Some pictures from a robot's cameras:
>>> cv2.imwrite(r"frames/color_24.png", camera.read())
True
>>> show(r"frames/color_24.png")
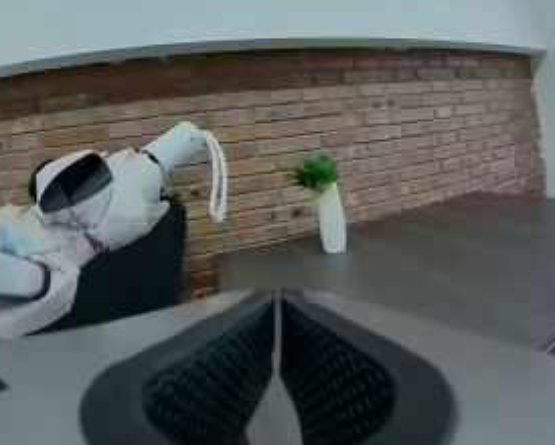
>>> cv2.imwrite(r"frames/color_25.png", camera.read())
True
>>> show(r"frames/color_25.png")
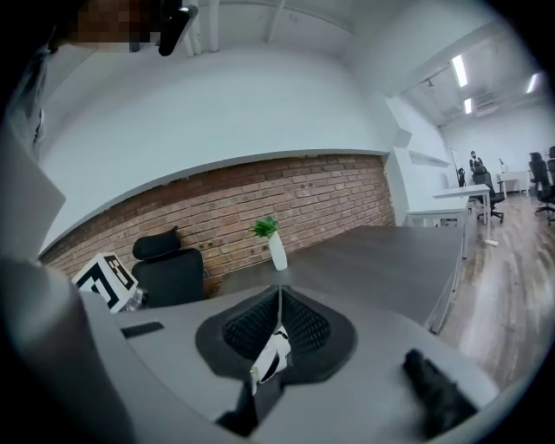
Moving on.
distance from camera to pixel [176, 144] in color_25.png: 617 mm
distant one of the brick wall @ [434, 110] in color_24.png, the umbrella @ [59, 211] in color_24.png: the brick wall
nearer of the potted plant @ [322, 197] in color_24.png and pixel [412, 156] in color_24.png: the potted plant @ [322, 197] in color_24.png
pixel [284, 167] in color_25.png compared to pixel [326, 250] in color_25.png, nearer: pixel [326, 250] in color_25.png
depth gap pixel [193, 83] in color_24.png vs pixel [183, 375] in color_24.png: 864 mm
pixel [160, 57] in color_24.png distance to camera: 895 mm
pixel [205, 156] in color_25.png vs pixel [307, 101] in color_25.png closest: pixel [205, 156] in color_25.png
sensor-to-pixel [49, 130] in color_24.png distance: 859 mm
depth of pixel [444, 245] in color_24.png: 802 mm
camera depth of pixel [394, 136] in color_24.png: 1157 mm
